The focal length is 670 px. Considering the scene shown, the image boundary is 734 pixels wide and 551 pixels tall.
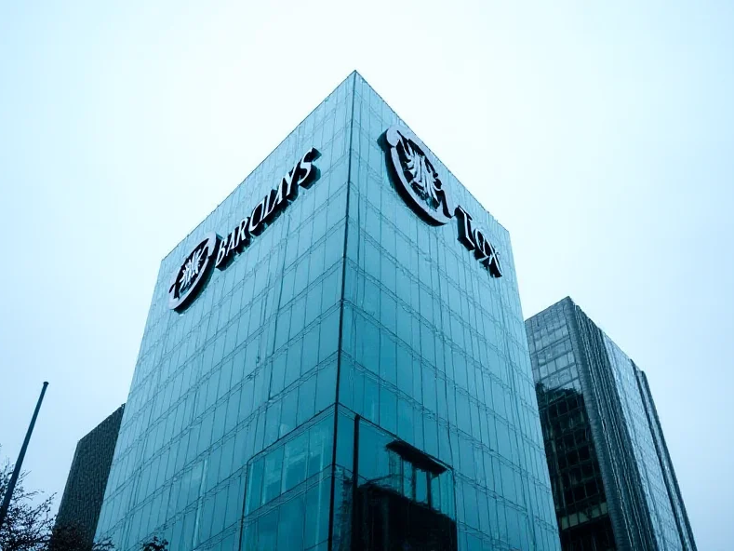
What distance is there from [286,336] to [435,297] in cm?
1237

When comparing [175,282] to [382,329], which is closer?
[382,329]

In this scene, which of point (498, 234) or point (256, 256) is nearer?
point (256, 256)

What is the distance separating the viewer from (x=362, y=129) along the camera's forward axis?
49.0 metres

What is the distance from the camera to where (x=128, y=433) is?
2337 inches

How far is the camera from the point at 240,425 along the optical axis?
41.0 m

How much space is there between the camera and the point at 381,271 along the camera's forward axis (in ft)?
140

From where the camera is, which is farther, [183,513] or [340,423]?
[183,513]

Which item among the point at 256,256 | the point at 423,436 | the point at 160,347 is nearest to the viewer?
the point at 423,436

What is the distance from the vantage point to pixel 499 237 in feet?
223

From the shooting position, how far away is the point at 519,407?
53085 mm

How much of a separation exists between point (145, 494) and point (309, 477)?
22.5 m

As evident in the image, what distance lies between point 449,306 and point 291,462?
19858 millimetres

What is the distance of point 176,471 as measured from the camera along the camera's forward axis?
1826 inches

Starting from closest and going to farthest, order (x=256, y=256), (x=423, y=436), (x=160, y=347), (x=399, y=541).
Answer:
(x=399, y=541) < (x=423, y=436) < (x=256, y=256) < (x=160, y=347)

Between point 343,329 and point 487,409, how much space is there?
52.6 feet

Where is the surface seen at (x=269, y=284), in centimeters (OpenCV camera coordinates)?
(-685, 62, 4691)

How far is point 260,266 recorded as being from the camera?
49.7 m

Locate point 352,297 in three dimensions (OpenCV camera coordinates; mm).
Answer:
(-857, 1259, 38563)

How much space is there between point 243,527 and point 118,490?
24.3 metres

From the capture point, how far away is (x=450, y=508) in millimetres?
37153

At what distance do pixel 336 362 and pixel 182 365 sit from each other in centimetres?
2383

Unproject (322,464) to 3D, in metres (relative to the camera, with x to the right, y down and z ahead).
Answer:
(-2.13, 9.04, 31.95)
